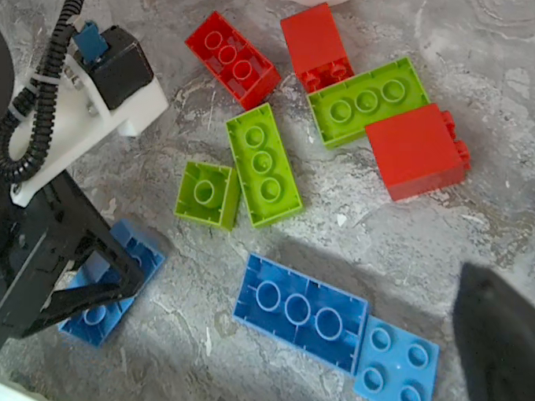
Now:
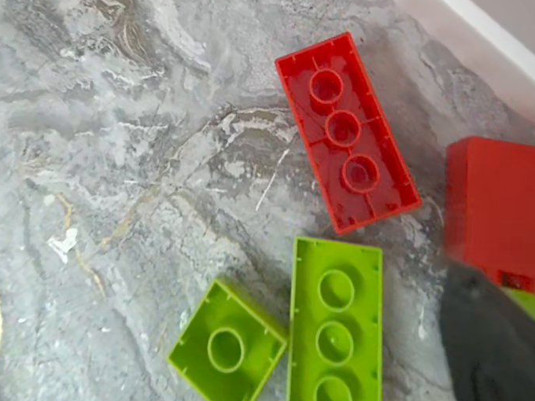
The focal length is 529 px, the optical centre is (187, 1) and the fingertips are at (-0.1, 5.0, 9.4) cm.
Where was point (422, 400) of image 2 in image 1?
[322, 172]
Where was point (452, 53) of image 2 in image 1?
out of view
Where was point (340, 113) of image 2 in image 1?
[224, 49]
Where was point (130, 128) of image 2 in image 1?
[129, 129]
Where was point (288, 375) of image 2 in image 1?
[243, 190]
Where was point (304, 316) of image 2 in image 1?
[242, 158]
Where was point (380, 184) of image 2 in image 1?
[256, 72]
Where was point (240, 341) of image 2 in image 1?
[210, 184]
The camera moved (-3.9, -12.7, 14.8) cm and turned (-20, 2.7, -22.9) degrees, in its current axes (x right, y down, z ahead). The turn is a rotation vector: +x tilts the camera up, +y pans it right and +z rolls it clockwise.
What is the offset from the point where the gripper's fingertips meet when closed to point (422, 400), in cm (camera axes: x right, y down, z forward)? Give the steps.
Same point in image 1: (322, 172)
Lens distortion: small
Corrected for the turn = (322, 172) rotated by (20, -2.7, 22.9) degrees = (252, 17)
Disparity in y = 17 - 400 = -383 px
Pixels from centre = 17 - 1 = 16 px
Depth = (focal length * move down - pixels from centre * move ahead) / disparity = (529 * (-12.7) - 16 * 14.8) / (-383) = (-6718.3 - 236.8) / (-383) = -6955.1 / (-383) = 18.2 cm
Right of the camera ≈ 8.1 cm
Down from the camera ≈ 12.9 cm
Offset = (right, down, depth) - fingertips = (8.1, 12.9, 18.2) - (-0.1, 5.0, 9.4) = (8.2, 7.9, 8.8) cm
Between the fingers? no
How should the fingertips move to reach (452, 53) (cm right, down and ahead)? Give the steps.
Same point in image 1: out of view, so can't triangulate
Estimated depth ≈ 21.0 cm
Right of the camera ≈ 10.6 cm
Down from the camera ≈ 1.9 cm
Offset = (right, down, depth) - fingertips = (10.6, 1.9, 21.0) - (-0.1, 5.0, 9.4) = (10.7, -3.1, 11.6) cm
Between the fingers? no
